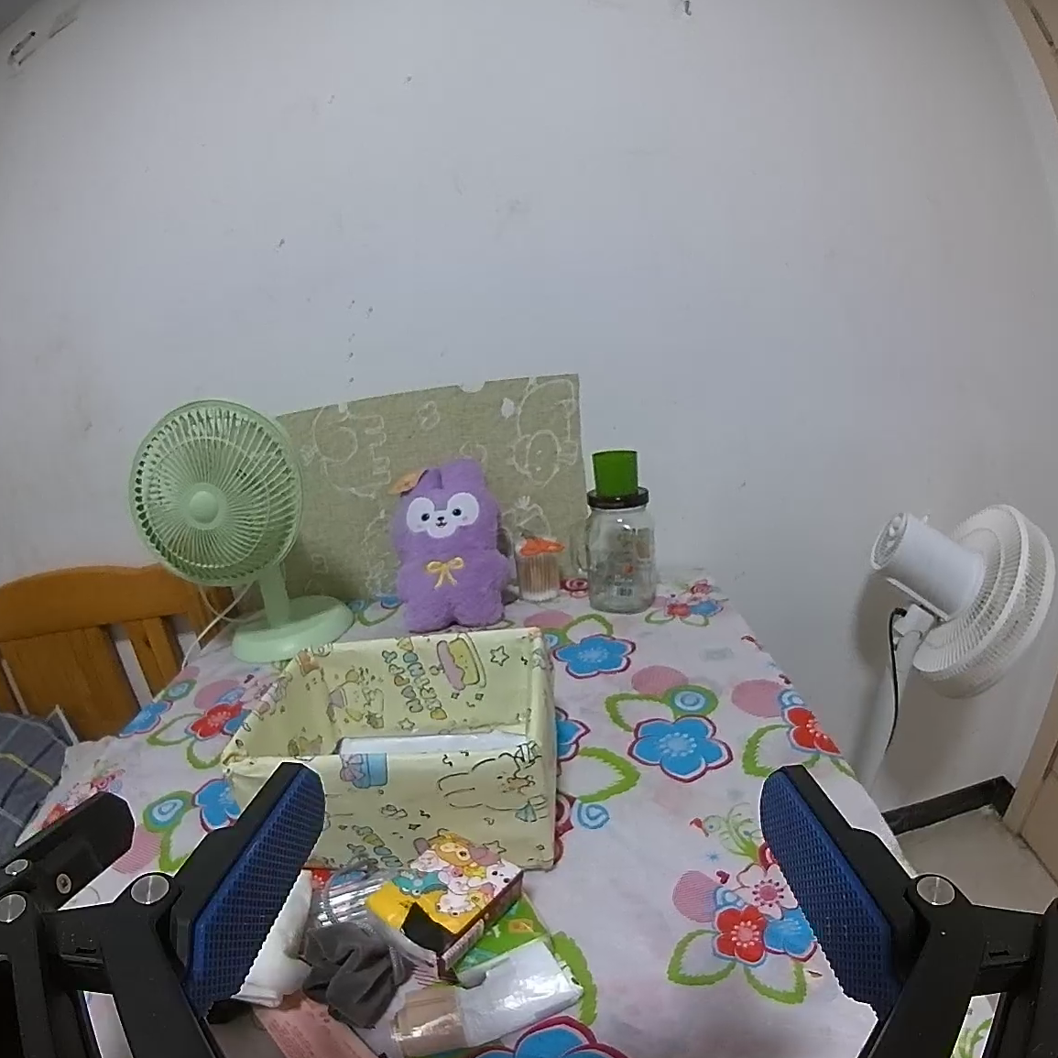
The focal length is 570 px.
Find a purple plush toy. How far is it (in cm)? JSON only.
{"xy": [448, 557], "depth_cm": 65.8}
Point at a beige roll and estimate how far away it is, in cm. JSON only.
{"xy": [435, 1026], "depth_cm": 21.4}
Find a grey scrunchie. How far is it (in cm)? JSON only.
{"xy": [354, 966], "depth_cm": 21.7}
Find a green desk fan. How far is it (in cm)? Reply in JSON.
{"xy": [220, 527], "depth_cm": 53.3}
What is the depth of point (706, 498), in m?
0.763
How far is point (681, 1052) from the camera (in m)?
0.201
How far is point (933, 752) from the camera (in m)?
0.987
